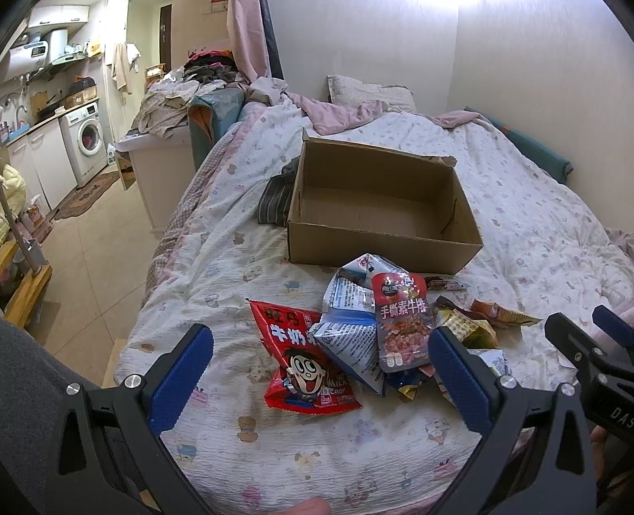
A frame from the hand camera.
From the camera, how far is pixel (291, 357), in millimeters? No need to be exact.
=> The camera depth at pixel (291, 357) is 201 mm.
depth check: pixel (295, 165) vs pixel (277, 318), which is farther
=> Between pixel (295, 165) and pixel (277, 318), the one lying at greater depth is pixel (295, 165).
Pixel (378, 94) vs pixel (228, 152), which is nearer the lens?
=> When pixel (378, 94) and pixel (228, 152) are compared by distance to the camera, the closer is pixel (228, 152).
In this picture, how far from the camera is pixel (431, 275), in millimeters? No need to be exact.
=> The range from the camera to pixel (431, 275) is 372 mm.
